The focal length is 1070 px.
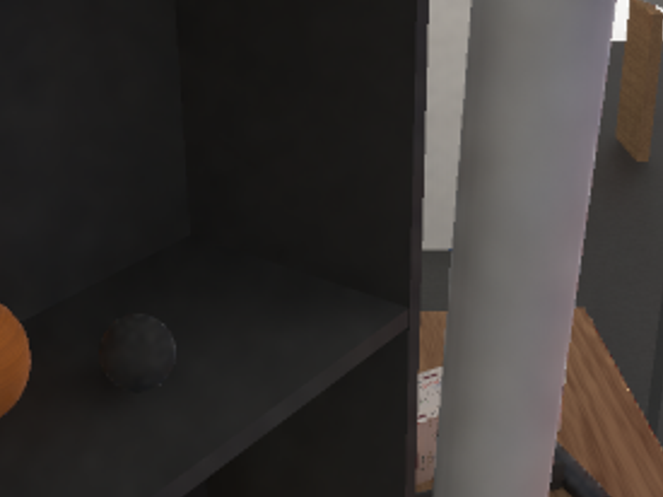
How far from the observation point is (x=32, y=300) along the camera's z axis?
2.200 feet

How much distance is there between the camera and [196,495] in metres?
0.875

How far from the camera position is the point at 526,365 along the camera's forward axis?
557 millimetres

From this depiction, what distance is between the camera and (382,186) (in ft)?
2.173

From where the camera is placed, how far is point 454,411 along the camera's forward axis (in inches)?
23.16
